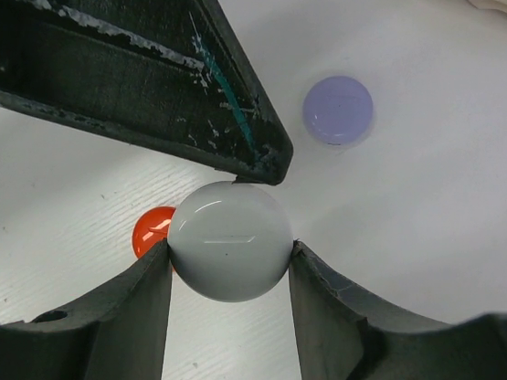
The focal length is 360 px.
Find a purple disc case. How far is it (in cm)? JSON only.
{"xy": [338, 110], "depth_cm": 24.9}
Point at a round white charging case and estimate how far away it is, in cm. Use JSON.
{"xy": [230, 240], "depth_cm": 12.9}
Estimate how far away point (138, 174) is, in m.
0.283
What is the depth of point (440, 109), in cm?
25.7
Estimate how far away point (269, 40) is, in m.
0.276
